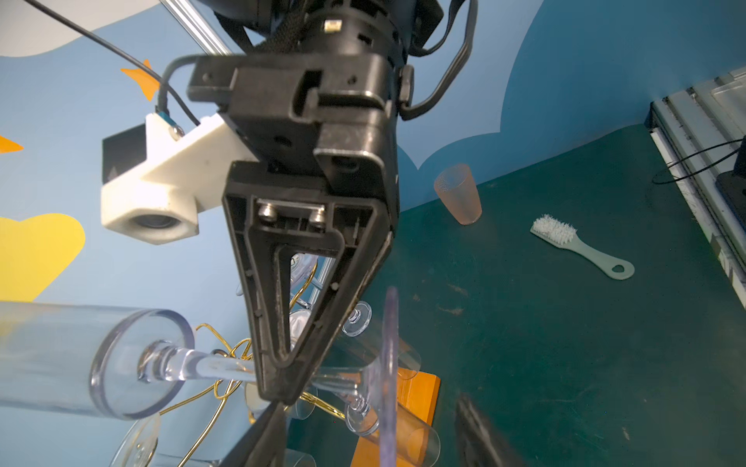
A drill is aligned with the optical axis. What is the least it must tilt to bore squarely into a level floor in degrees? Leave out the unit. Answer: 57
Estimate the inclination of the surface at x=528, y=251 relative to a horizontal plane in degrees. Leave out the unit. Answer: 0
